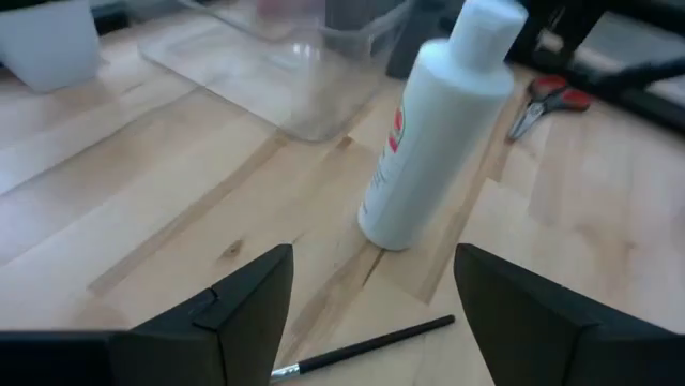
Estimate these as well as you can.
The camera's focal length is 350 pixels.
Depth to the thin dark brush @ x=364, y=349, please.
In camera coordinates, the thin dark brush @ x=364, y=349 has a depth of 0.195m.
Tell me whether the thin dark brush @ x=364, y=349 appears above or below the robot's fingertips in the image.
The thin dark brush @ x=364, y=349 appears below the robot's fingertips in the image.
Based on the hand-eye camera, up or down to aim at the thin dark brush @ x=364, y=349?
To face the thin dark brush @ x=364, y=349 head-on, the arm should shift in its camera frame down.
